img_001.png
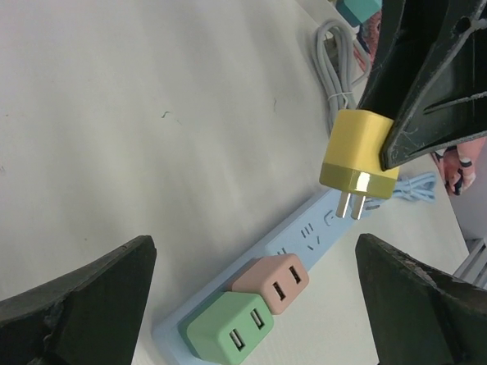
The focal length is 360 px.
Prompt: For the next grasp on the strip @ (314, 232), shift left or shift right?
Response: right

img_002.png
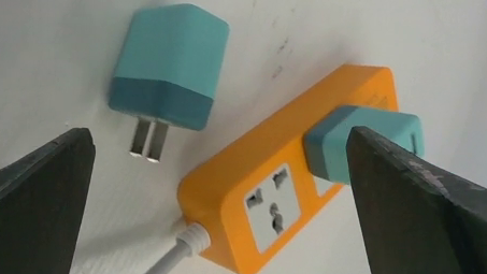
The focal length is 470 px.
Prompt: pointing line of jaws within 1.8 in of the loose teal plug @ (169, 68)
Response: yes

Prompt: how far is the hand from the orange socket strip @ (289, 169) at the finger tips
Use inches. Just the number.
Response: 3.8

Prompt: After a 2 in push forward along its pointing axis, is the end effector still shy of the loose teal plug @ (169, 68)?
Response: no

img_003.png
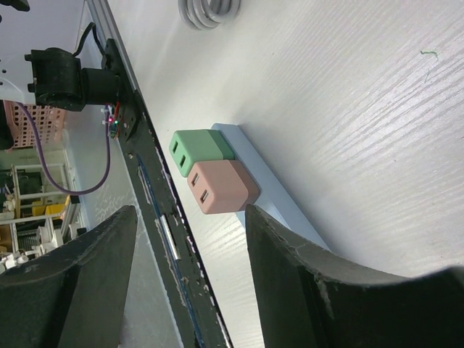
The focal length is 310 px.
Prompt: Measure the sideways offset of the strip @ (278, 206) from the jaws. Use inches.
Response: right by 2.7

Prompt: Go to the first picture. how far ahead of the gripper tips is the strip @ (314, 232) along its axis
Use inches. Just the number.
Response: 4.0

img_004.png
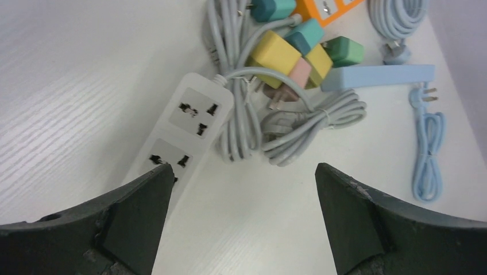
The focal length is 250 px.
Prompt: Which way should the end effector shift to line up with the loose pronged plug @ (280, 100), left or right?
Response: right

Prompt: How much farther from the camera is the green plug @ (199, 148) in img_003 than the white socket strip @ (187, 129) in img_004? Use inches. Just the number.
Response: 2.5

